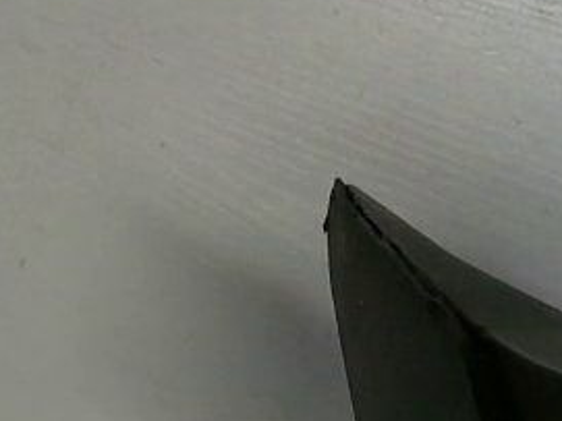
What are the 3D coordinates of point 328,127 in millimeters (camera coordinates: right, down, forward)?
(14, -26, 252)

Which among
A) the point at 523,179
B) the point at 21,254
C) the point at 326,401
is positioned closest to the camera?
the point at 523,179

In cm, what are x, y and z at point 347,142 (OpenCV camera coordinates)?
(2.0, -2.1, 25.1)

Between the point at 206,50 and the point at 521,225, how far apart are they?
0.355ft

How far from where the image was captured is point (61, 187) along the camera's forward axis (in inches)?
11.11

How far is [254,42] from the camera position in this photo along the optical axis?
25.4cm

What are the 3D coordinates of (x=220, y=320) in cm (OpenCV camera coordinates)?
(-2.0, 3.6, 27.3)

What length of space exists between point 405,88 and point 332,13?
3.1cm

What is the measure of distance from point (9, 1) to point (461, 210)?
0.169 meters

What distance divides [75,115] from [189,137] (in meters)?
0.044

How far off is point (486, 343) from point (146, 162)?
0.202m

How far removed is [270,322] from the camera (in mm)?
268

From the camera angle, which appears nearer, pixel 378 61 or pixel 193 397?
pixel 378 61

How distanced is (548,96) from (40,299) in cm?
18.3

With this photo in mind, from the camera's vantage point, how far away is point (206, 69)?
26.0 centimetres

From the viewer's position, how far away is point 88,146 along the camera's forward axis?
0.277 m

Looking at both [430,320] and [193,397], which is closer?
[430,320]

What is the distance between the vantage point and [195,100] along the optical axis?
0.262 metres

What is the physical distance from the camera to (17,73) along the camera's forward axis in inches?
11.03

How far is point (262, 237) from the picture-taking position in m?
0.264

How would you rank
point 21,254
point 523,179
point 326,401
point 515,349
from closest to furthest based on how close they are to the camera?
point 515,349, point 523,179, point 326,401, point 21,254

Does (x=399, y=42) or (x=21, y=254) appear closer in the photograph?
(x=399, y=42)

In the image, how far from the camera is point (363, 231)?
124 mm
